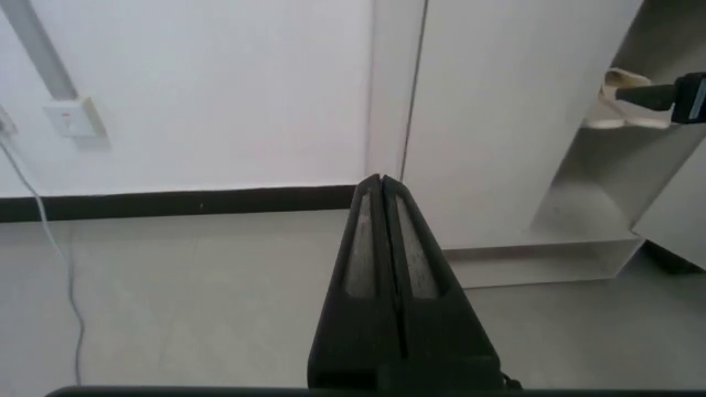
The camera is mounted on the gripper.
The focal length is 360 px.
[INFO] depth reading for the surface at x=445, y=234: 55 centimetres
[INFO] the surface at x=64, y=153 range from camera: 64 centimetres
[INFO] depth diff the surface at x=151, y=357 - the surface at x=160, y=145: -9 centimetres
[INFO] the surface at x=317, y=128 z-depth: 66 centimetres
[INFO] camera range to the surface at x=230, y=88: 60 centimetres
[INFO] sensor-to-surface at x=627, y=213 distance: 62 centimetres
